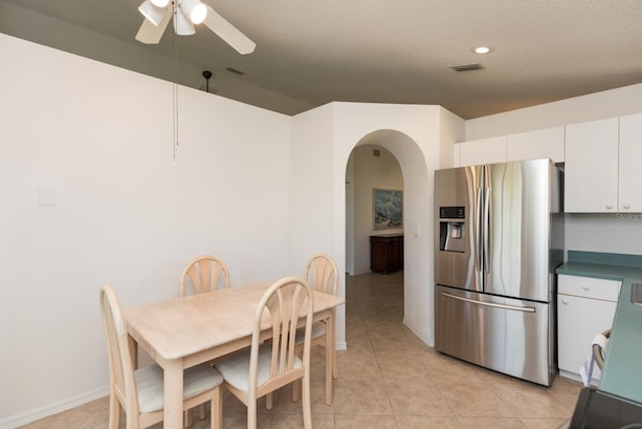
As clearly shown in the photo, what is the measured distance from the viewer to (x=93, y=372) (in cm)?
231

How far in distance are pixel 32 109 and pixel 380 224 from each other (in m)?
6.21

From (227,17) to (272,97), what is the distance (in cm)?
197

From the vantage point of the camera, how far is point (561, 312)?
2.57 meters

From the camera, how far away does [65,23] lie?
9.35ft

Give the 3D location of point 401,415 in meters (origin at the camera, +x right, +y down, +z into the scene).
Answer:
(0.55, 1.37, 2.12)

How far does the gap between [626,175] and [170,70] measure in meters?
4.48

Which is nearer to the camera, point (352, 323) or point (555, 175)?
point (555, 175)

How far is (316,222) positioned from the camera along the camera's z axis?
3363 millimetres

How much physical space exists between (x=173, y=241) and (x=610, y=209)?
12.1ft

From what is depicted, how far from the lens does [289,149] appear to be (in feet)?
11.9

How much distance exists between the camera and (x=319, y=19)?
2444mm

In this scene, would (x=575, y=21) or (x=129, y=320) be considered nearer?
(x=129, y=320)

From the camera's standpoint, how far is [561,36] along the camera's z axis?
249 centimetres

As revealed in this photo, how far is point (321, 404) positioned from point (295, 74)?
10.7 feet

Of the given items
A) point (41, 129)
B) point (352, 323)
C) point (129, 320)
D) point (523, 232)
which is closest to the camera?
point (129, 320)

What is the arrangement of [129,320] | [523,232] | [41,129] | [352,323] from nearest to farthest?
[129,320]
[41,129]
[523,232]
[352,323]

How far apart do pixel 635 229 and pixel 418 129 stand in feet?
7.05

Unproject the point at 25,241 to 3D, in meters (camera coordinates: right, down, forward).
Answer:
(-1.93, 0.18, 2.06)

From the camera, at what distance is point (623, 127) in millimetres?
2534

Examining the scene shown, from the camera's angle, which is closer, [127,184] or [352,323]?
[127,184]

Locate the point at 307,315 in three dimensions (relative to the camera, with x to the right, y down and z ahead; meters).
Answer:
(-0.08, 0.58, 1.82)

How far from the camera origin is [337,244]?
125 inches
